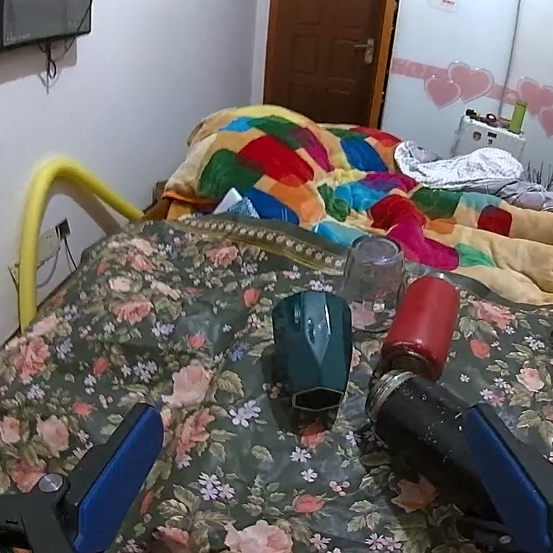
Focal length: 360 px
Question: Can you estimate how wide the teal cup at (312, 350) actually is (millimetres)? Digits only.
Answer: 67

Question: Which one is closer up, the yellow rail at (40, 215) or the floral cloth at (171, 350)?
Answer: floral cloth

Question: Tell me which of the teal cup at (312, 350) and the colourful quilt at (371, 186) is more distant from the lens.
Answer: colourful quilt

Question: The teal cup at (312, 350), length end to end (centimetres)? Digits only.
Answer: 10.4

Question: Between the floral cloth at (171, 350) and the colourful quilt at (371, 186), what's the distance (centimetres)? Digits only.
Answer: 68.2

